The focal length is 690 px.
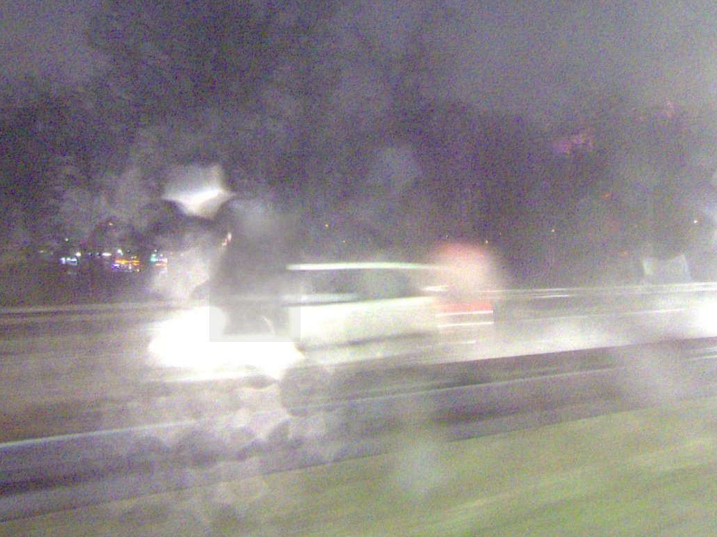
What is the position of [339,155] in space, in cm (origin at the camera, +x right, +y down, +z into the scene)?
(-92, -497, 3126)

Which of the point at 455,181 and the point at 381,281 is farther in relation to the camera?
the point at 455,181

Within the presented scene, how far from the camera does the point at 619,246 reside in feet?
80.2

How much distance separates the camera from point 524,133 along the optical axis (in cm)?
5015

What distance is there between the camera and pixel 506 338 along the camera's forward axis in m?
10.1

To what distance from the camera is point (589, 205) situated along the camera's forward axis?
2563cm

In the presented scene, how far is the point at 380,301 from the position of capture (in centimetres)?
867

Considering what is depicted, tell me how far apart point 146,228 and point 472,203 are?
25.9 meters

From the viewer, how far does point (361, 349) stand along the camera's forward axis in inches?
331

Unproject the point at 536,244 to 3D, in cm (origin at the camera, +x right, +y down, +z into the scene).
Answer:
(644, -87, 2551)

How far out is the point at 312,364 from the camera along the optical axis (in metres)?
8.03

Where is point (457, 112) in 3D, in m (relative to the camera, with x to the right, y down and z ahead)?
(4.00, -6.16, 28.29)

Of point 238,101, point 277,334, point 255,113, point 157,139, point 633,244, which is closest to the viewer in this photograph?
point 277,334

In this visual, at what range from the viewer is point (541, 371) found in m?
5.35

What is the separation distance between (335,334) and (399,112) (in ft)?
67.9

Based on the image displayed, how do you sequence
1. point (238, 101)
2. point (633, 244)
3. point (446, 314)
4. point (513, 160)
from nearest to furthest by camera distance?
point (446, 314), point (633, 244), point (238, 101), point (513, 160)

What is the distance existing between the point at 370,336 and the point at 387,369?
0.66 metres

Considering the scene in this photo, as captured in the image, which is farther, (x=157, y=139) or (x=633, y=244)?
(x=157, y=139)

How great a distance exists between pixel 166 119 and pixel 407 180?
31.2 feet

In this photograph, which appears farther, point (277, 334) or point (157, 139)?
point (157, 139)

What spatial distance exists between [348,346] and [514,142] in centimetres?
4470

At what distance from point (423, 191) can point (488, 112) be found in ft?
14.3

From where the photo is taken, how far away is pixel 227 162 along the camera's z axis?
2516 cm
